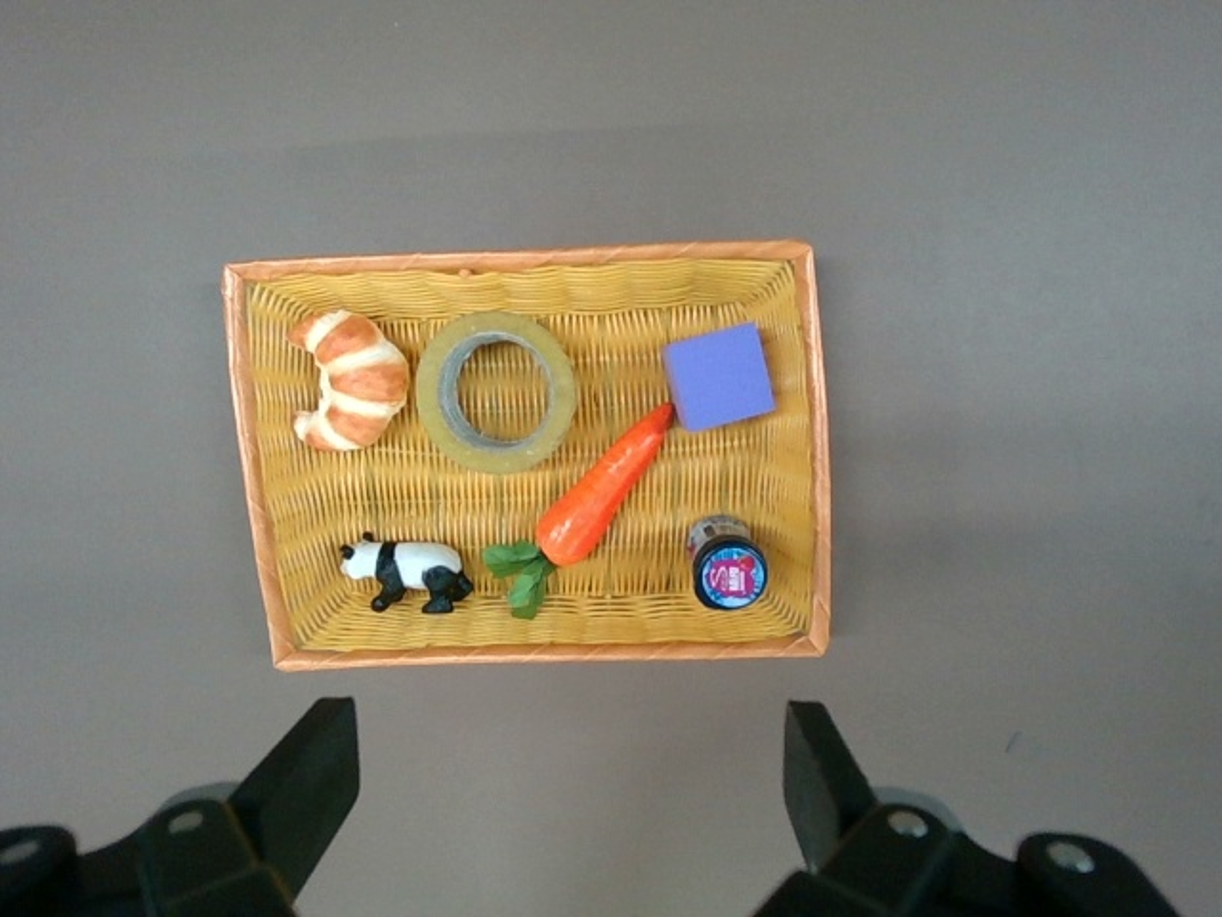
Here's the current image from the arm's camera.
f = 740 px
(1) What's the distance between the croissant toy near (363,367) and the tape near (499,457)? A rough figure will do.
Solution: 111 mm
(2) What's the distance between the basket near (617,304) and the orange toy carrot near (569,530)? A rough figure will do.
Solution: 166 mm
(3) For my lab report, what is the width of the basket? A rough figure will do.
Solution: 274 mm
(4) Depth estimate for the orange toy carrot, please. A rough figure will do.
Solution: 525 mm
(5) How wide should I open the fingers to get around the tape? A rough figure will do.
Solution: 108 mm
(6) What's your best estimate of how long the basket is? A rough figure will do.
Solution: 396 mm
